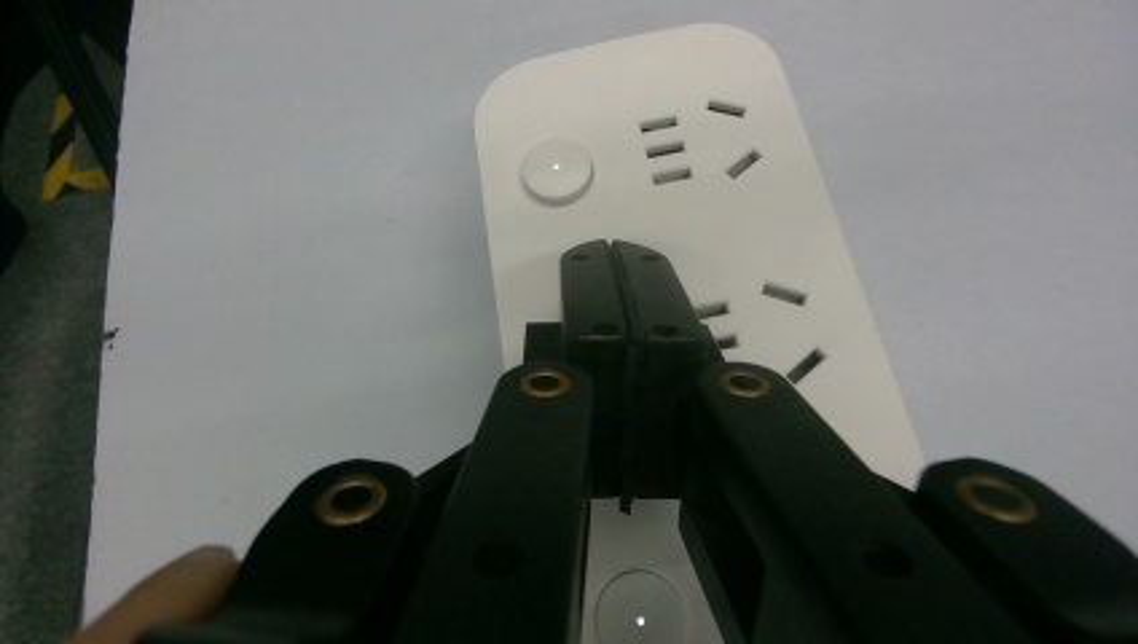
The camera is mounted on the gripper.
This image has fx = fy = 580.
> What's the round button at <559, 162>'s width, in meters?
The round button at <559, 162>: about 0.014m.
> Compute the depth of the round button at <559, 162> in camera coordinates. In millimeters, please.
That's 121mm.
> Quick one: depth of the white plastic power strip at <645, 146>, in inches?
4.8in from the camera.
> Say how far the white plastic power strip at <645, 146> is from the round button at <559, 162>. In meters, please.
0.018m
